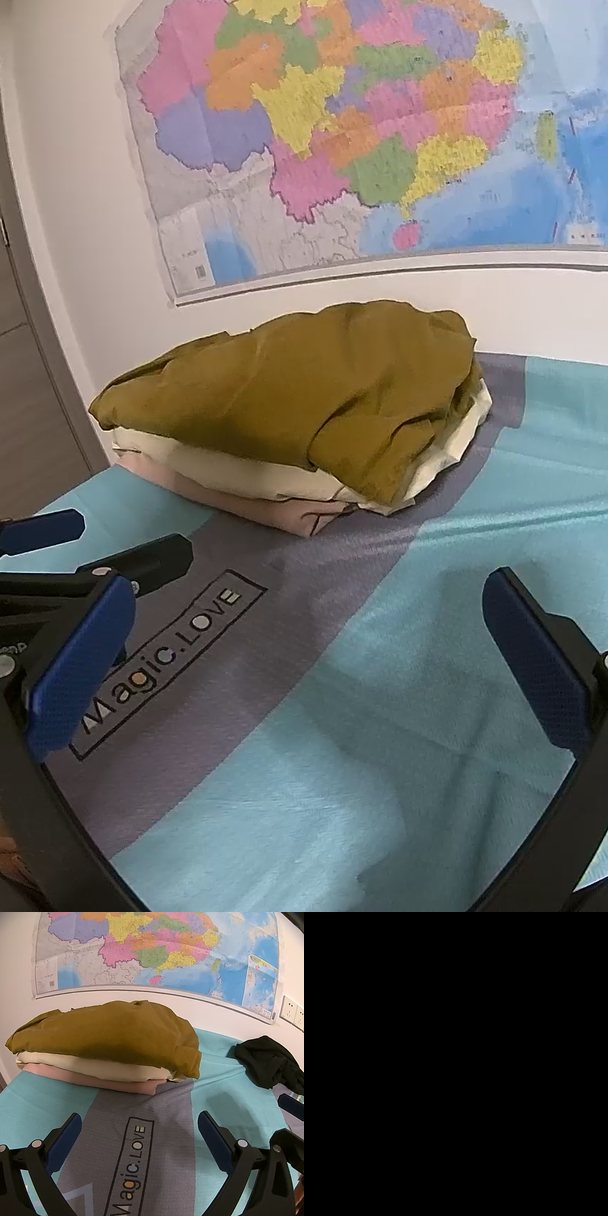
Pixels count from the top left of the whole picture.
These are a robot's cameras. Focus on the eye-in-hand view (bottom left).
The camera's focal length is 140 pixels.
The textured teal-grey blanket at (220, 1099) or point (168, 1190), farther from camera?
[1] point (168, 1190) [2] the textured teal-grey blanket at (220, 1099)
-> 2
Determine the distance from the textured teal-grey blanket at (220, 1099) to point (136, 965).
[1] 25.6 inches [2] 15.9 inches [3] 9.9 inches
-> 2
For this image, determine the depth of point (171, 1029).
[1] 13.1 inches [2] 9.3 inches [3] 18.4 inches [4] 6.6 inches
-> 2
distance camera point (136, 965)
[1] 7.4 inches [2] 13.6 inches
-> 2
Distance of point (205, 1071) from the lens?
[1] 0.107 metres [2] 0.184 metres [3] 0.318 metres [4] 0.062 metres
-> 3
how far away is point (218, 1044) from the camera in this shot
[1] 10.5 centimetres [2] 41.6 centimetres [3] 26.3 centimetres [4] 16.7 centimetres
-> 2
